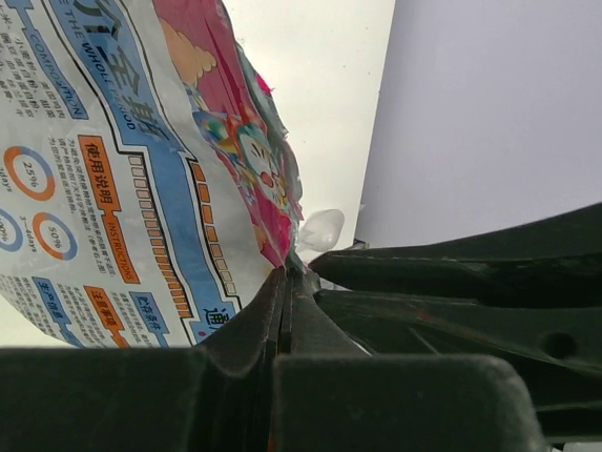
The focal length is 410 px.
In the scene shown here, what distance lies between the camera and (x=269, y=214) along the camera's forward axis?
0.161 metres

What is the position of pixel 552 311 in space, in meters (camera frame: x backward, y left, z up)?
(-0.123, -0.076, -0.026)

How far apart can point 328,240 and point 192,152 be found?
22.98 inches

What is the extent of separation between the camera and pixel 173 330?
0.218m

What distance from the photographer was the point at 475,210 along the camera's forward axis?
2.348 ft

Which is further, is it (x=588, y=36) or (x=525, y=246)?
(x=588, y=36)

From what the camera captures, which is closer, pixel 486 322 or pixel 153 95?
pixel 486 322

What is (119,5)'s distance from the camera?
0.131 meters

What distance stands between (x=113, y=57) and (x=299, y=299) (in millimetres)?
107

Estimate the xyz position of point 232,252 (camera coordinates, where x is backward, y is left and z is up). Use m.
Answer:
(-0.187, 0.031, -0.012)

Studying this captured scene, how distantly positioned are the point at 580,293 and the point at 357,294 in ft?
0.253

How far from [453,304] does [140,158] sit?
0.132 meters

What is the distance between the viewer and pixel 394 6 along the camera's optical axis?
71.5 centimetres

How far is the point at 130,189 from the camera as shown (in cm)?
17.7

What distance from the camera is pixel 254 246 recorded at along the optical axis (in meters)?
0.183

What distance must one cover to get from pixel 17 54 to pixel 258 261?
12.2 centimetres

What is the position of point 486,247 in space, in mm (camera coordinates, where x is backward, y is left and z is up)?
(-142, -65, -8)

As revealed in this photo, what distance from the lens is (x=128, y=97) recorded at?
0.153 metres

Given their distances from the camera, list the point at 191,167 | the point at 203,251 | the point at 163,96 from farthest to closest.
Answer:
the point at 203,251
the point at 191,167
the point at 163,96

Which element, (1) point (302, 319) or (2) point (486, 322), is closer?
(1) point (302, 319)

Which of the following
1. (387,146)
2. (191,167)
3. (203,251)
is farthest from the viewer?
(387,146)

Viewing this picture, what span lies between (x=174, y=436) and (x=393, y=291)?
0.134m

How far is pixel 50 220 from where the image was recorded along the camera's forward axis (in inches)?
7.77
